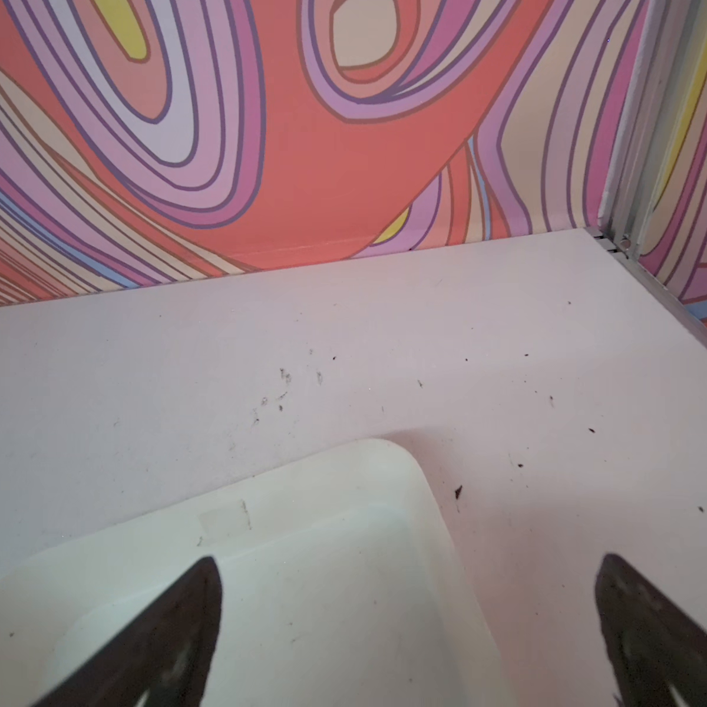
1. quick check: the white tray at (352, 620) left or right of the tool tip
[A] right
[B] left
[B] left
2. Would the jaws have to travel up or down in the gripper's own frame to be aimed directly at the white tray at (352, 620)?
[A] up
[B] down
[B] down
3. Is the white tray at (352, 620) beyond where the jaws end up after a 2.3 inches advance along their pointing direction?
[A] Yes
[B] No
[B] No
